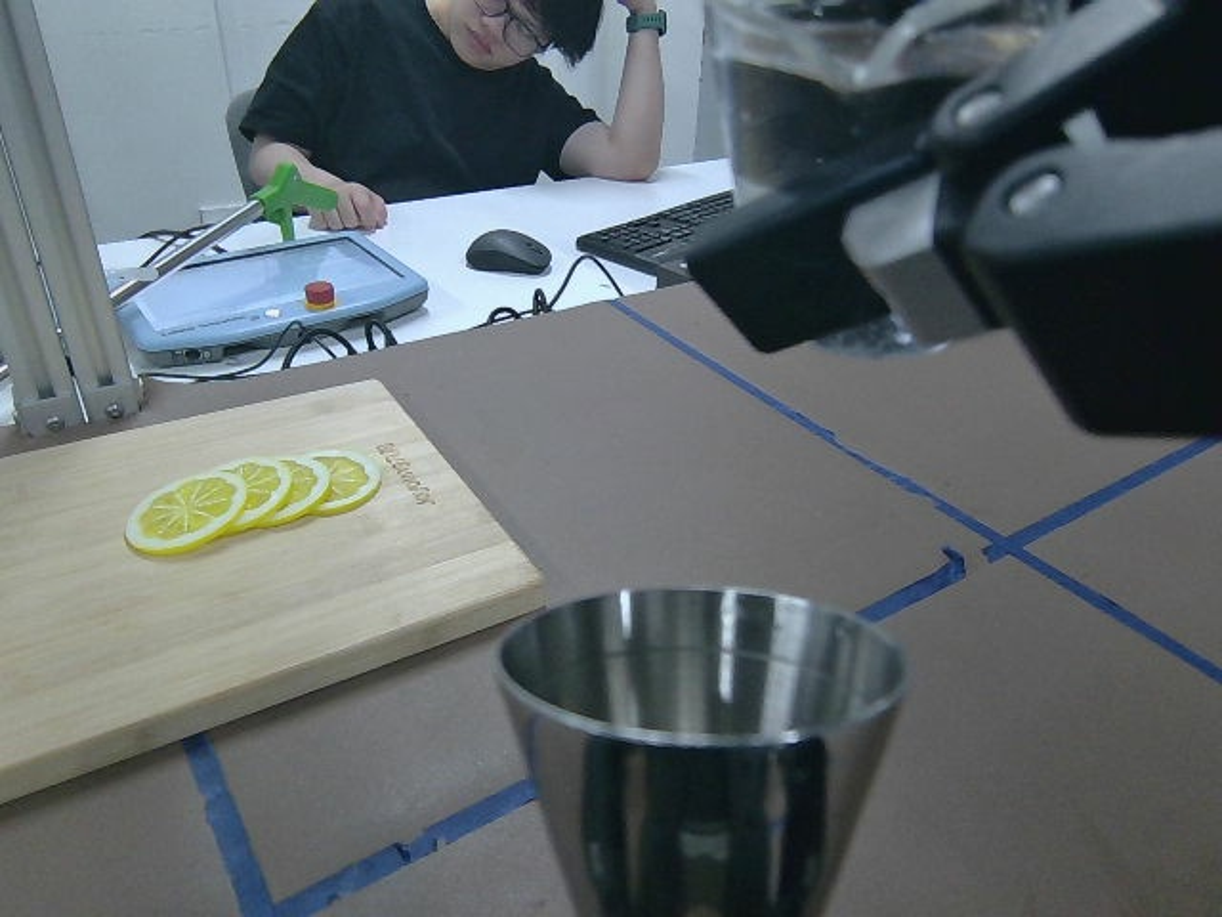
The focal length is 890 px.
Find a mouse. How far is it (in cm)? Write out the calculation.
Pixel: (503, 249)
Edge pixels: (468, 248), (550, 254)
Size in the image = √((550 − 468)² + (254 − 248)²) = 82 px
True size ≈ 10.1 cm
Distance = focal length × true size ÷ size in the image = 890 × 10.1 ÷ 82 = 109.6 cm
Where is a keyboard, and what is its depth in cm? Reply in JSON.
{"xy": [652, 243], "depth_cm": 115.3}
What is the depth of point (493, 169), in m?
1.488
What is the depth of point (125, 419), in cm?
54.5
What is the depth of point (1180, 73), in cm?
8.6
